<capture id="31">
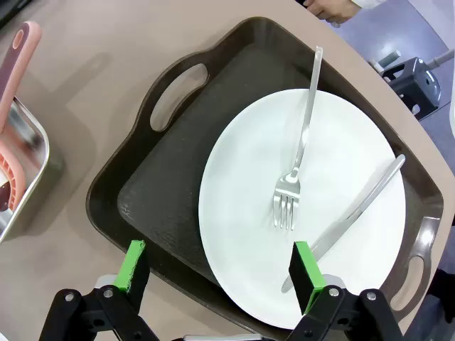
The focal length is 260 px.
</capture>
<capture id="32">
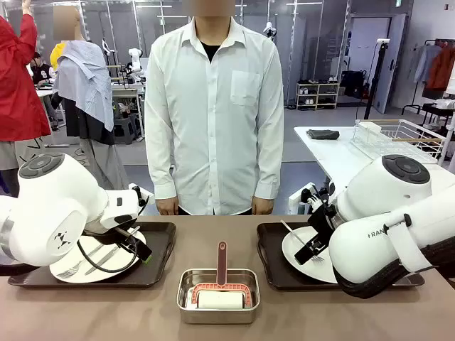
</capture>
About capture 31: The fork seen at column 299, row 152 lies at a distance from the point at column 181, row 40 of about one hundred eighty millimetres.
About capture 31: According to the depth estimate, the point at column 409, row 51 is one thousand three hundred seventy-seven millimetres from the camera.
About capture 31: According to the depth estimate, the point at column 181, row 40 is two hundred sixty-two millimetres from the camera.
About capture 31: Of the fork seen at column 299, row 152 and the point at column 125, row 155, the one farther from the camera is the fork seen at column 299, row 152.
